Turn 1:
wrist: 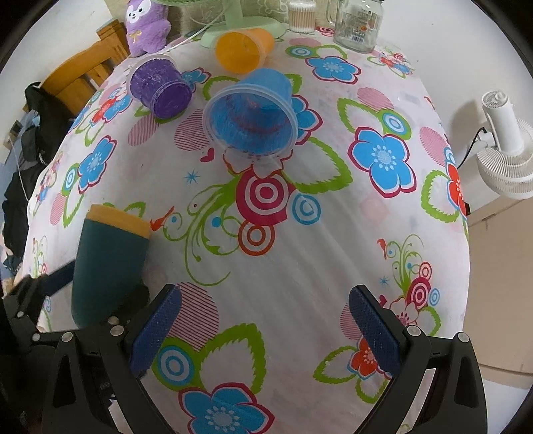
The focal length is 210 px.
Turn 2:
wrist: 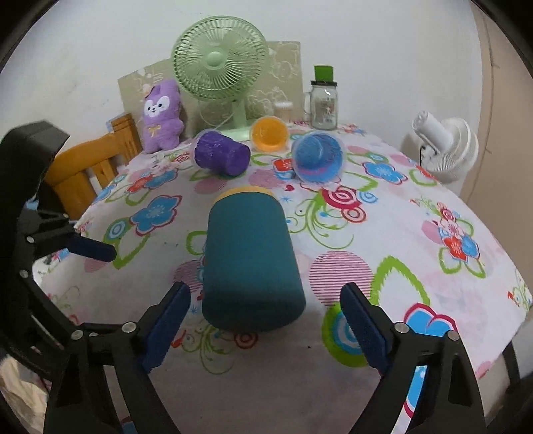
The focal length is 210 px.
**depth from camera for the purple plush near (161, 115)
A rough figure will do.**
Around 46 centimeters

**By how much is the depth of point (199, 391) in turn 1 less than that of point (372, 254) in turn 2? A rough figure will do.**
5 centimeters

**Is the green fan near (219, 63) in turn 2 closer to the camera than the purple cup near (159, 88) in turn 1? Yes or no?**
No

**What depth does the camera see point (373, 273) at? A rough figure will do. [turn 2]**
Around 16 centimeters

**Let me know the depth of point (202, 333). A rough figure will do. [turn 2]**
Around 14 centimeters

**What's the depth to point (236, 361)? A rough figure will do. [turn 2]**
Around 12 centimeters

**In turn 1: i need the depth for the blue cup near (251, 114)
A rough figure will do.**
Around 19 centimeters

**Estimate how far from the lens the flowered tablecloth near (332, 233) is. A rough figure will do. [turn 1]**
Around 16 centimeters

